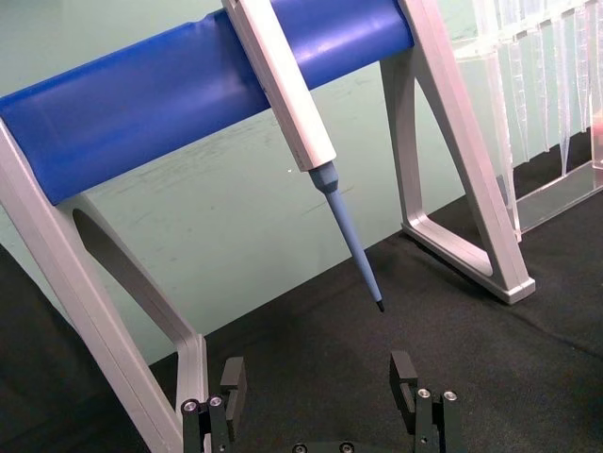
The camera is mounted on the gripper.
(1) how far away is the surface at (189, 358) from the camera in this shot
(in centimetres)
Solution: roughly 37.4 centimeters
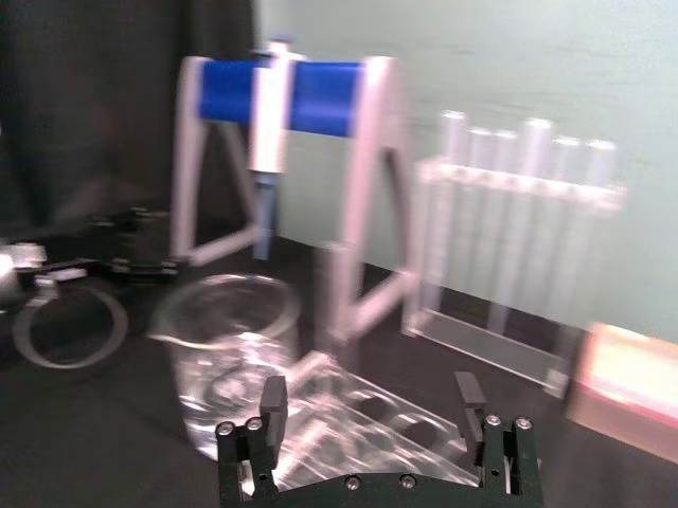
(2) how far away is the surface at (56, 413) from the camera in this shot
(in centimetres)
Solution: roughly 36.0 centimeters
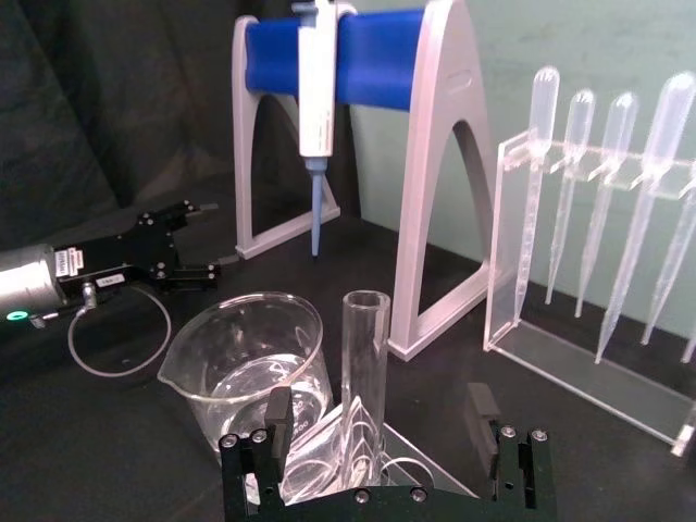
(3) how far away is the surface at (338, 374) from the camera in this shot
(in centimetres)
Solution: roughly 40.0 centimeters
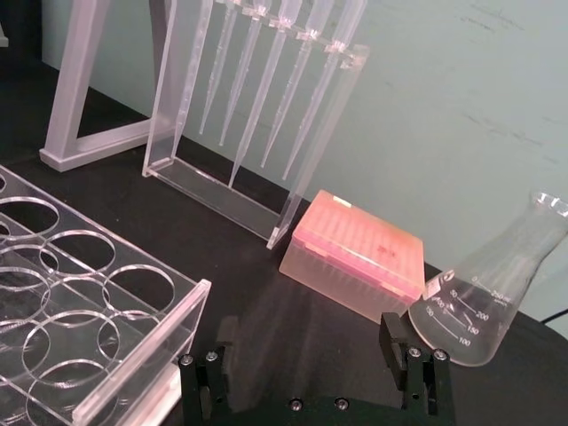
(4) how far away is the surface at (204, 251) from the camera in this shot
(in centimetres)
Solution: roughly 30.2 centimeters
